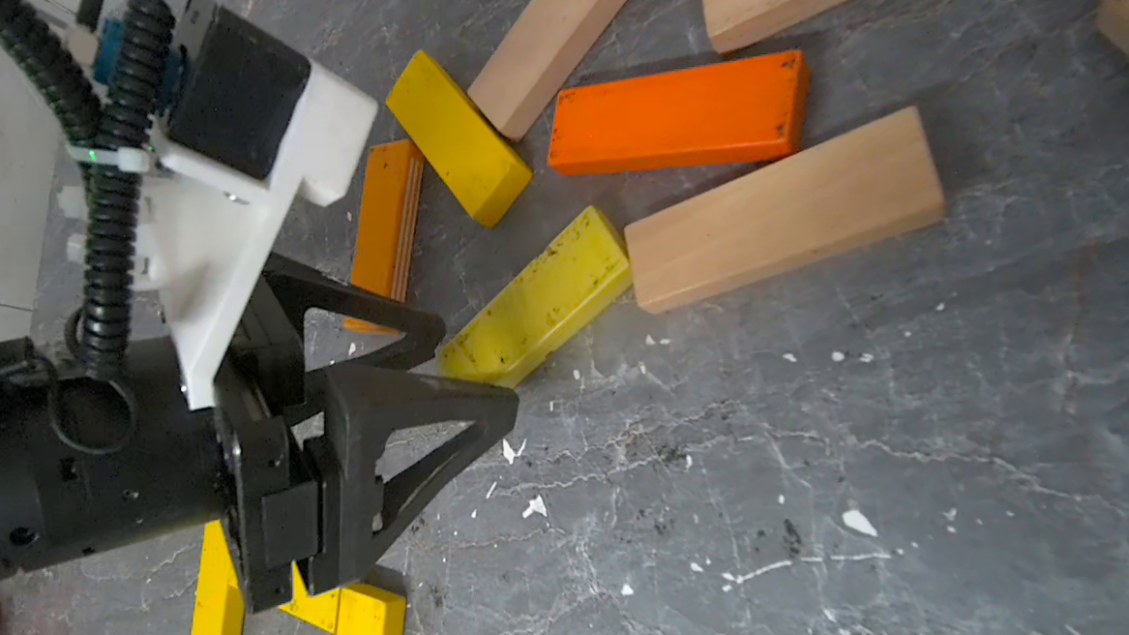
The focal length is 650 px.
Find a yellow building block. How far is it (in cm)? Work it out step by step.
Pixel: (567, 286)
Opposite edges: (511, 282), (566, 340)
Apparent size = √((566 − 511)² + (340 − 282)²) = 80 px
True size ≈ 3.2 cm
Depth = focal length × true size / apparent size = 650 × 3.2 / 80 = 26.0 cm
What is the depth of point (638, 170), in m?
0.248
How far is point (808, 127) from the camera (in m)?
0.214
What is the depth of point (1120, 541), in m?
0.158
